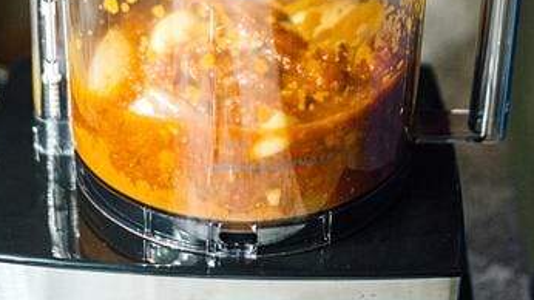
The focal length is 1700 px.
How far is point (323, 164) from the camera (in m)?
0.828
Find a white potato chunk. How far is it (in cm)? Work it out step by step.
Position in the image: (110, 62)
Endpoints: (102, 93), (119, 30)
Size in pixels = sqrt((119 - 102)^2 + (93 - 30)^2) = 65 px
Physical size ≈ 3.2 cm
Depth = focal length * physical size / size in pixels = 1700 * 3.2 / 65 = 83.7 cm
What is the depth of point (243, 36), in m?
0.796
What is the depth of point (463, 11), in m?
1.163
